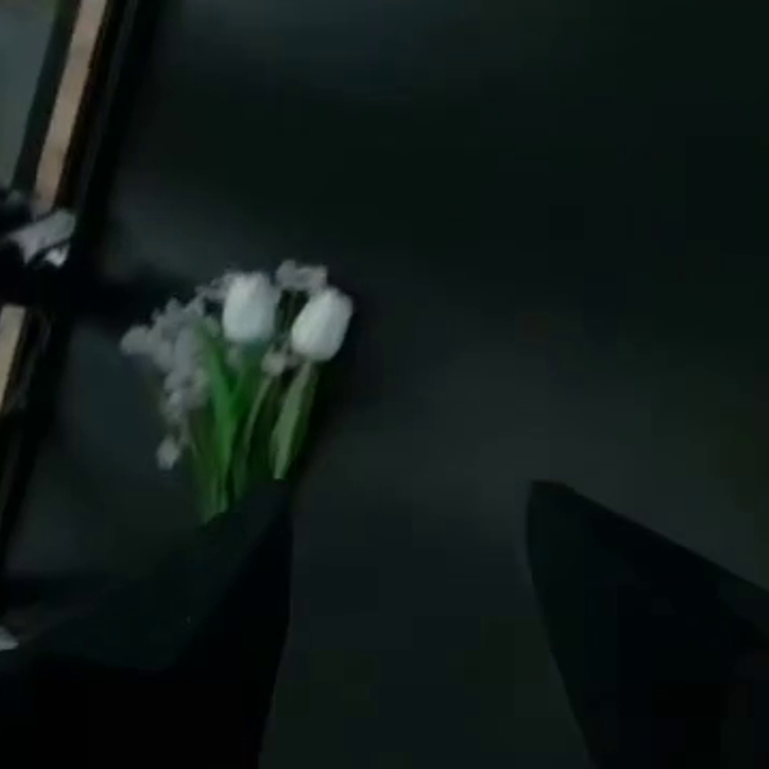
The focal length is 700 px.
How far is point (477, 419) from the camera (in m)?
0.398
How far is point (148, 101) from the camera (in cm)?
68.6
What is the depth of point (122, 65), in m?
0.714
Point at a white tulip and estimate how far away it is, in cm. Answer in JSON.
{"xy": [327, 312], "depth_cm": 45.2}
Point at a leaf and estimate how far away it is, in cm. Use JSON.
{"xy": [293, 419], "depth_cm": 47.1}
